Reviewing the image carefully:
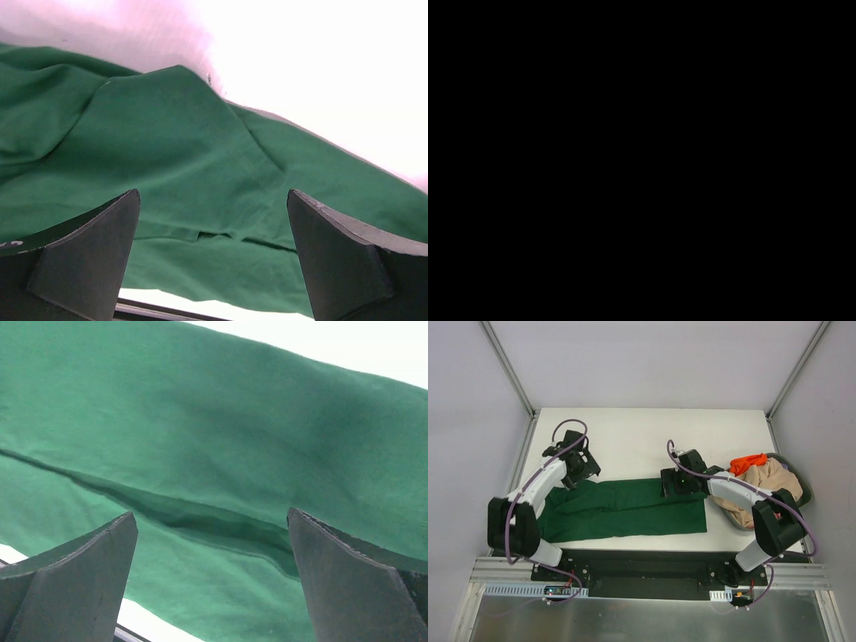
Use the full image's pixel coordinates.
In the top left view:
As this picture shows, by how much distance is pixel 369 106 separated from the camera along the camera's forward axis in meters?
0.249

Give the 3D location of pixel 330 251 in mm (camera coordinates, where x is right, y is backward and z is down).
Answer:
(42, -93, 31)

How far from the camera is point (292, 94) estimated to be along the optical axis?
230 mm

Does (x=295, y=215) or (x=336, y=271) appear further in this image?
(x=295, y=215)

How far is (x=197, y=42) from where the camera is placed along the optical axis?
0.642 feet

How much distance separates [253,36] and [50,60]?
0.143 meters

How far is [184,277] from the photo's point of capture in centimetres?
29.9

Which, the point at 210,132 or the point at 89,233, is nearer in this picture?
the point at 89,233

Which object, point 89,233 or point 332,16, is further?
point 332,16

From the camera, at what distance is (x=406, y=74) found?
0.239 meters

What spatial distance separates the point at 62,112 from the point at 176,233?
0.494 ft

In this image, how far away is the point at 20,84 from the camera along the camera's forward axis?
0.175 meters

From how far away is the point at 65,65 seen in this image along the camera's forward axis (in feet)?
0.568

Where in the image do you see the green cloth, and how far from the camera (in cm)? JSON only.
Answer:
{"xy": [167, 133], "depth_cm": 20.8}

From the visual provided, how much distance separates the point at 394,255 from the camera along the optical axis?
0.060 m

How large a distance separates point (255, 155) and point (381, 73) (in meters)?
0.134

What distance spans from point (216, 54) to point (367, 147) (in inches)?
7.34

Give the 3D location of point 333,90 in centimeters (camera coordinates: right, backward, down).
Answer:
(10.7, -23.4, -6.5)
